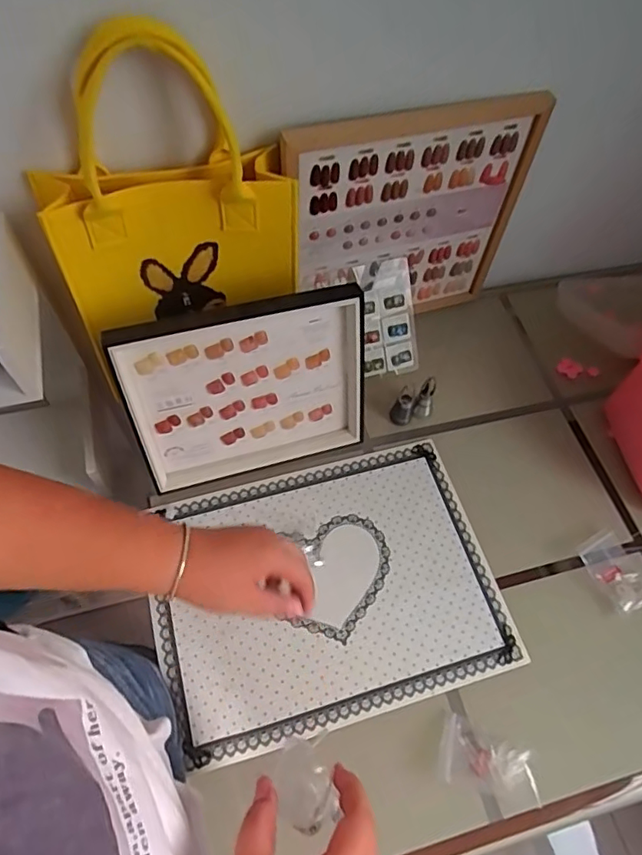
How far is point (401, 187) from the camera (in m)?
0.701
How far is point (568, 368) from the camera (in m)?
0.827
